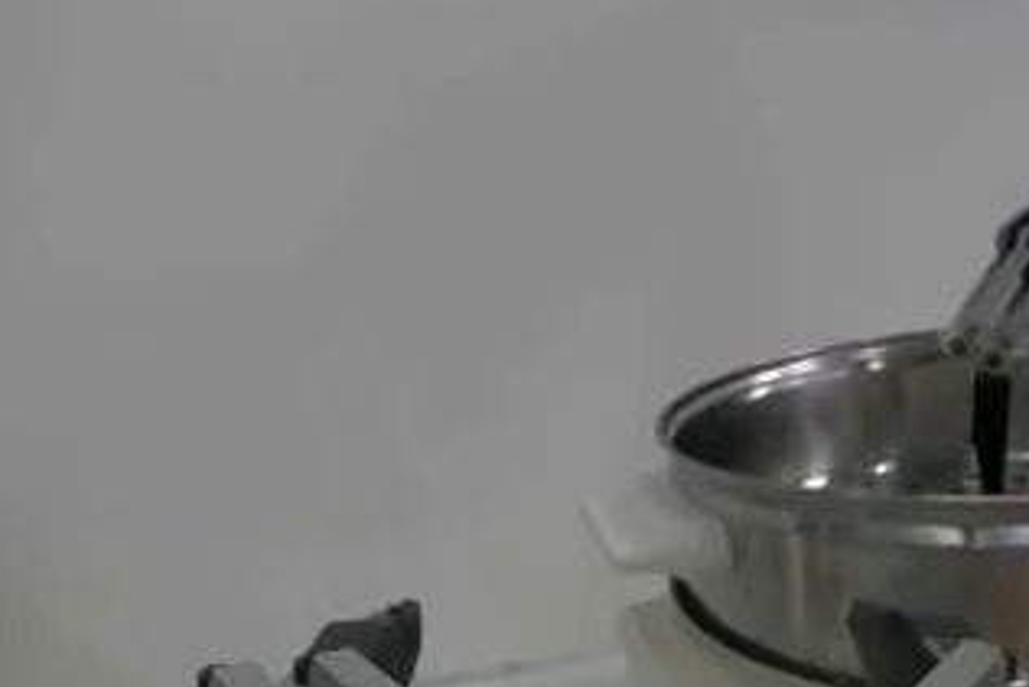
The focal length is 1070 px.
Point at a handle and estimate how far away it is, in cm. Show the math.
Location: (656, 538)
Opposite edges: (607, 556), (702, 513)
Size in the image = √((702 - 607)² + (556 - 513)²) = 104 px
Actual size ≈ 4.1 cm
Distance from the camera = focal length · actual size / size in the image = 1070 · 4.1 / 104 = 42.2 cm
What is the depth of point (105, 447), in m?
0.686
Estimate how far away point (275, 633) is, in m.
0.730
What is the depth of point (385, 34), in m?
0.664
